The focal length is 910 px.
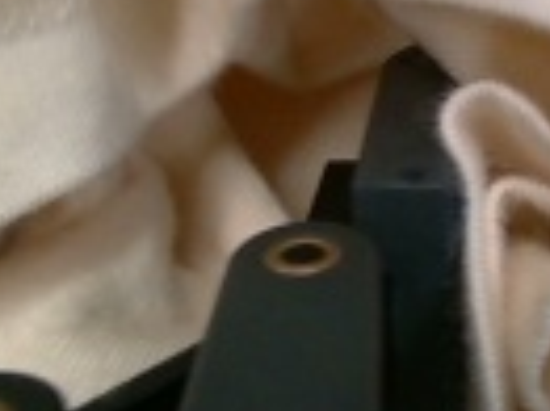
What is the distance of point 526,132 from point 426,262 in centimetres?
1.5

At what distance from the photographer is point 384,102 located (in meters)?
0.09

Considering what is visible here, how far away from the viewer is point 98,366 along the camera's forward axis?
93 mm

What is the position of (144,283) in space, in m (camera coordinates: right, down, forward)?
(-0.012, 0.007, 0.097)

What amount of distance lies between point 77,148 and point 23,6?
1.4 cm

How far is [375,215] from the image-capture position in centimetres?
7.6

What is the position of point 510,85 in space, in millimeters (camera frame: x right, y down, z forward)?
(23, -12, 87)

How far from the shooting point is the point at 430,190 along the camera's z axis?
0.243 feet

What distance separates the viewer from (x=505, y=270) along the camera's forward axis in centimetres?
7.8

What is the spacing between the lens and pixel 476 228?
7.6 cm

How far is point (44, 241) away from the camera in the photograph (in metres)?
0.10

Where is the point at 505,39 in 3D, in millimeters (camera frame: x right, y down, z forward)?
(22, -16, 85)

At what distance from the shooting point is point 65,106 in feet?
0.30

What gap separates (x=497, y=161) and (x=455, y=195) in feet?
0.03

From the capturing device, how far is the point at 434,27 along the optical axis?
88 mm
